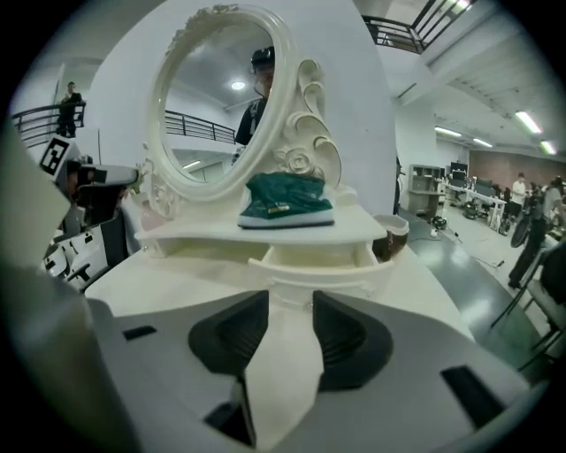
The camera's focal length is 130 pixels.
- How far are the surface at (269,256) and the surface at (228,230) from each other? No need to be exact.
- 10cm
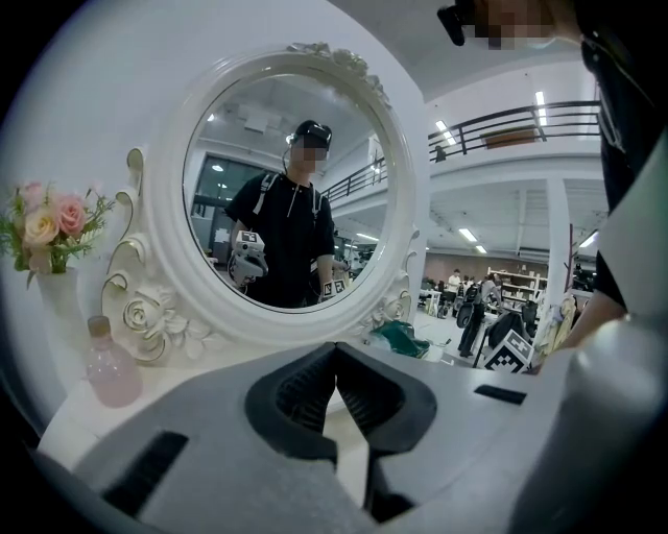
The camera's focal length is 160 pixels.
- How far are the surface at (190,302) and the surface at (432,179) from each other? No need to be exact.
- 330cm
